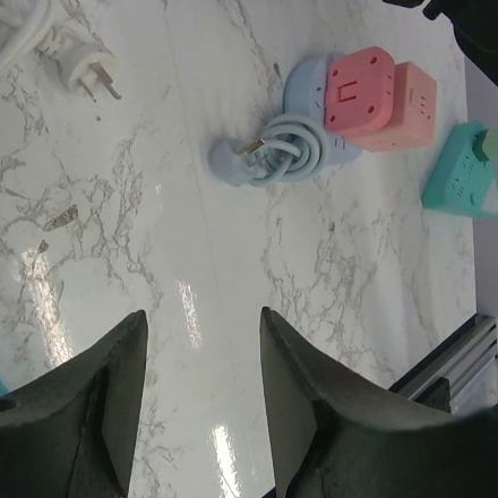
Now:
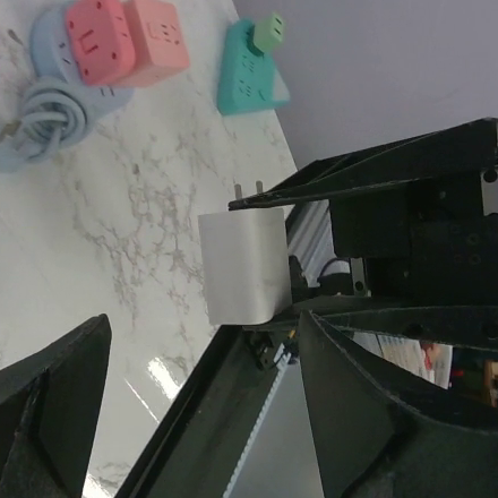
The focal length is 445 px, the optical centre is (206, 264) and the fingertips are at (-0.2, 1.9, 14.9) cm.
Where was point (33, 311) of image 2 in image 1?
[197, 324]
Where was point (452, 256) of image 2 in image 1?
out of view
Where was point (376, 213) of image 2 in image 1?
out of view
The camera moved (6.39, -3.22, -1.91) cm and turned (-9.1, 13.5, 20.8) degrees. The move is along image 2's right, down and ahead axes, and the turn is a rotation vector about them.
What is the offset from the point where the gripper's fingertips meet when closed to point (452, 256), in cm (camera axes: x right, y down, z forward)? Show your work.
Same point in image 1: out of view, so can't triangulate
Estimated depth: about 21.7 cm
Right of the camera = (x - centre x) * depth / focal length = (452 - 206) * 21.7 / 445 = 12.0 cm
Down from the camera = (y - centre y) * depth / focal length = (256 - 264) * 21.7 / 445 = -0.4 cm
From the fingertips = (right, down, depth) - fingertips = (12.0, -0.4, 21.7) - (-0.2, 1.9, 14.9) = (12.2, -2.3, 6.8) cm
Between the fingers? no
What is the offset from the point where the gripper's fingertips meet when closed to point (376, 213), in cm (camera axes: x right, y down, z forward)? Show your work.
Same point in image 1: out of view, so can't triangulate
Estimated depth: about 24.7 cm
Right of the camera = (x - centre x) * depth / focal length = (376 - 206) * 24.7 / 445 = 9.4 cm
Down from the camera = (y - centre y) * depth / focal length = (213 - 264) * 24.7 / 445 = -2.8 cm
From the fingertips = (right, down, depth) - fingertips = (9.4, -2.8, 24.7) - (-0.2, 1.9, 14.9) = (9.6, -4.7, 9.8) cm
Between the fingers? no
